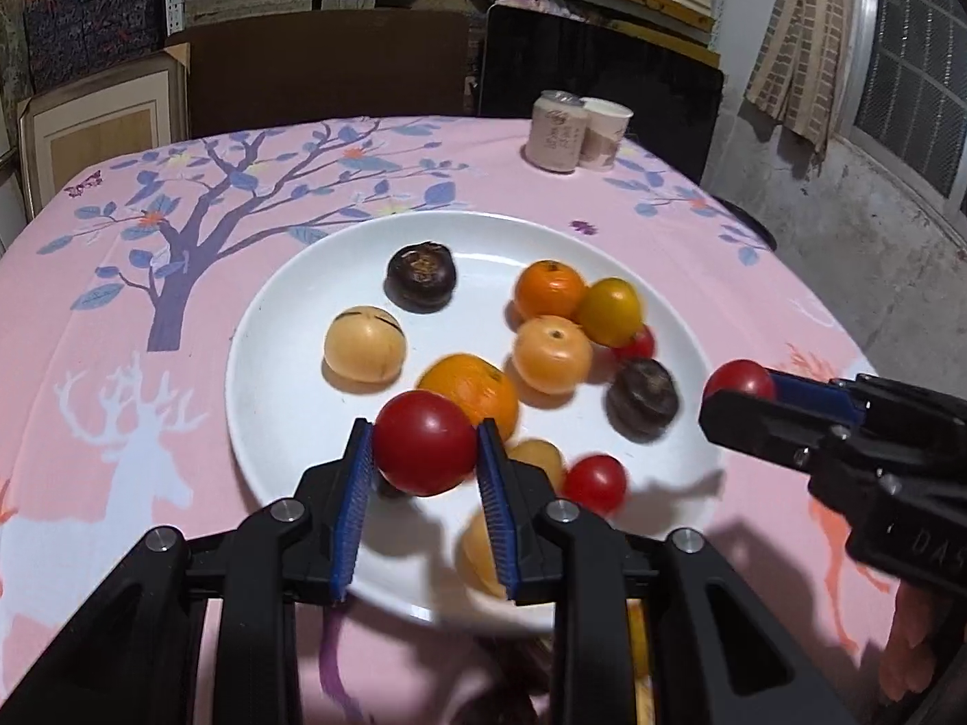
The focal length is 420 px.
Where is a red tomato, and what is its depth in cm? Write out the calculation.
Position in the image: (423, 438)
Opposite edges: (424, 390), (424, 495)
Size in the image = 495 - 390 = 105 px
Actual size ~ 3.0 cm
Depth = focal length * actual size / size in the image = 420 * 3.0 / 105 = 12.0 cm
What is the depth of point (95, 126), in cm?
86.4
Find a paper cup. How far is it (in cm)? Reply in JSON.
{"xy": [609, 119], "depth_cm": 42.6}
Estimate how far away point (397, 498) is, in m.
0.170
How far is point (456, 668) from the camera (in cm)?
12.5
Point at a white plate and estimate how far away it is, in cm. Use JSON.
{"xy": [290, 422], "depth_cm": 18.6}
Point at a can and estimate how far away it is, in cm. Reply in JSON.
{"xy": [560, 119], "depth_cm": 41.5}
